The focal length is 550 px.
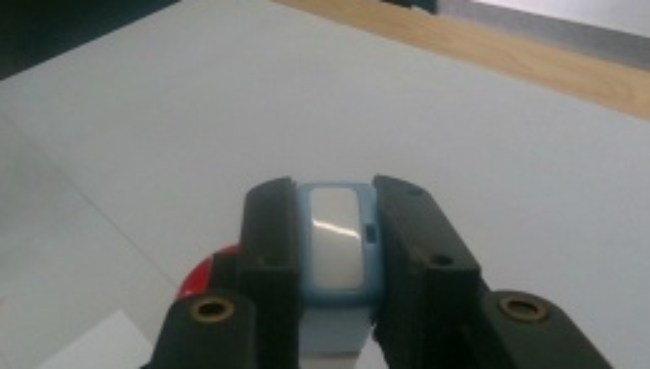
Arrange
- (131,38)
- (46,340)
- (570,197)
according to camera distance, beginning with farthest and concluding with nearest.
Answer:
1. (131,38)
2. (570,197)
3. (46,340)

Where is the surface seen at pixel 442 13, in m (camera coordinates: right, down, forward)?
(0.399, -0.582, 1.902)

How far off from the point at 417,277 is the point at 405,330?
10 mm

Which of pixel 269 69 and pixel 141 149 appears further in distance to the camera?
pixel 269 69

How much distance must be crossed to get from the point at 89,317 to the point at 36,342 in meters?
0.029

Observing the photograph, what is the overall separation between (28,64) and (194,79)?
2.991 feet

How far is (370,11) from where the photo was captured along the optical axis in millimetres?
602

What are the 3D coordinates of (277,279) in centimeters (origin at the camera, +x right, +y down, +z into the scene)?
(-0.7, 1.3, 7.4)

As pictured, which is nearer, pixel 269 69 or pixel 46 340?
pixel 46 340

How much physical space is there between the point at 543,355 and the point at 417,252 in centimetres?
2.1

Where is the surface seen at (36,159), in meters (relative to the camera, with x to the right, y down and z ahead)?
(-0.225, -0.020, 0.408)

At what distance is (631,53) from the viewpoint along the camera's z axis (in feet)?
5.270

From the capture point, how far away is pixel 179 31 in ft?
1.837

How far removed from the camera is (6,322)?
291 mm

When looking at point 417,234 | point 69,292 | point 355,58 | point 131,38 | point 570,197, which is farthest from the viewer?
point 131,38

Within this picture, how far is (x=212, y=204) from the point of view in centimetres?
35.2

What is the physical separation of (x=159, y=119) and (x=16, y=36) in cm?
92.8

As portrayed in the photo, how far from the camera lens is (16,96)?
48.7cm

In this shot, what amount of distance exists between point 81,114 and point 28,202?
0.367ft

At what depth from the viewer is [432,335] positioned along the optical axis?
0.076 metres

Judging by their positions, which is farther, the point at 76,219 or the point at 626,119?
the point at 626,119

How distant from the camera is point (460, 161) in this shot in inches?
14.38

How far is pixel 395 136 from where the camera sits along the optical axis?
39.2cm
